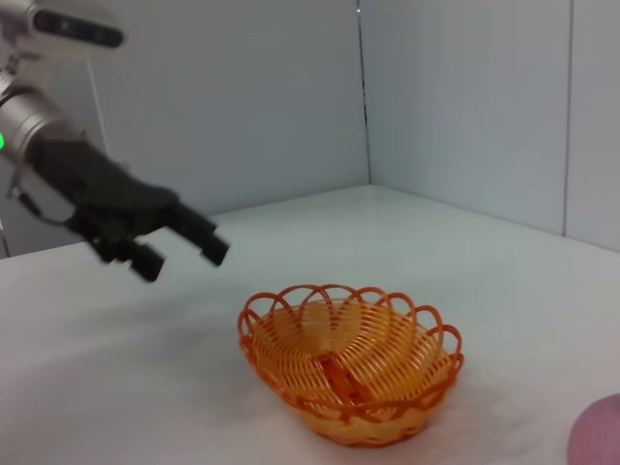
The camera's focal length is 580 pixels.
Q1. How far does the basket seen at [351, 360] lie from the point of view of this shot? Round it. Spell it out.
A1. forty centimetres

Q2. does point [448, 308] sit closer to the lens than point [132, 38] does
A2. yes

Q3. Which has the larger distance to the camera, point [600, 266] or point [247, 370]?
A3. point [600, 266]

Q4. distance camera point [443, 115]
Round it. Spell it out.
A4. seventy-six centimetres

